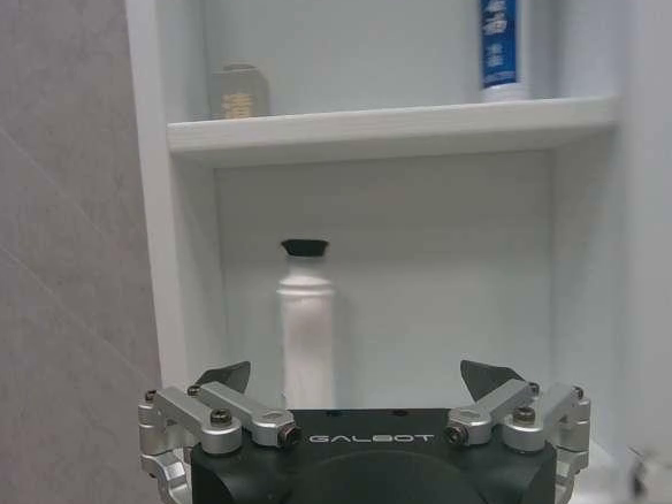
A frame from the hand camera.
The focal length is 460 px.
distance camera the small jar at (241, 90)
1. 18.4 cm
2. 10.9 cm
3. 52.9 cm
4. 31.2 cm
4. 31.2 cm
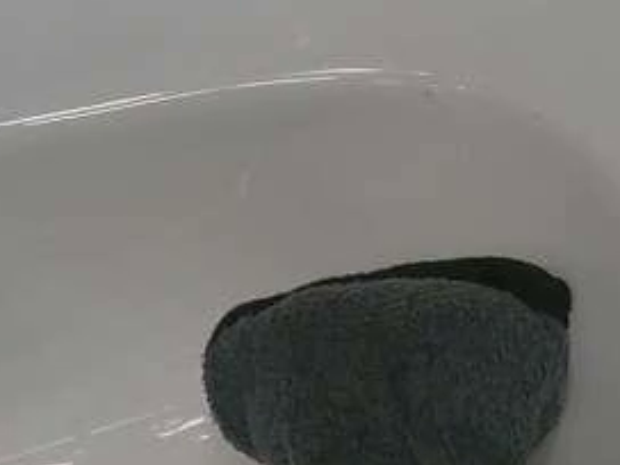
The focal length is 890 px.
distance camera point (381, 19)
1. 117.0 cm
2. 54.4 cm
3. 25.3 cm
3. 25.3 cm
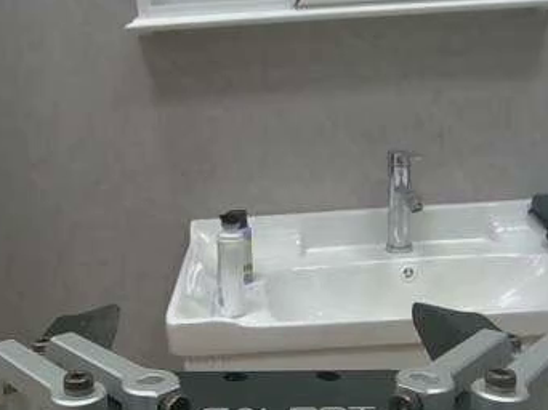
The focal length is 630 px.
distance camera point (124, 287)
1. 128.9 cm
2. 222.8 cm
1. 128.9 cm
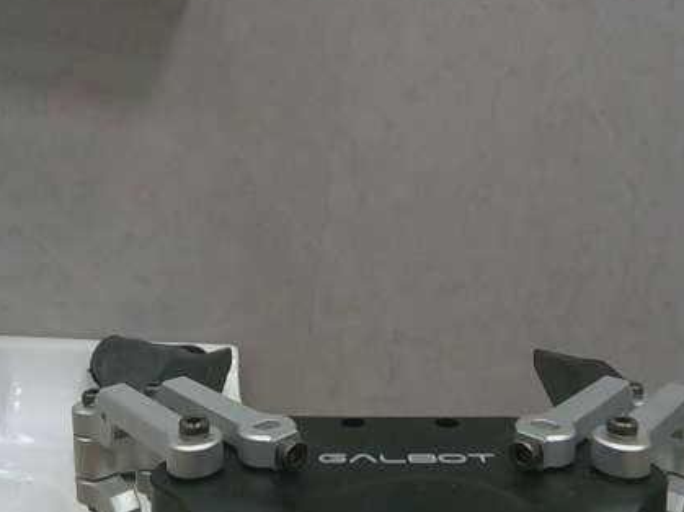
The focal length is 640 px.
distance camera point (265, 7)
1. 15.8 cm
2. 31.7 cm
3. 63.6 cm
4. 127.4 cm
3. 63.6 cm
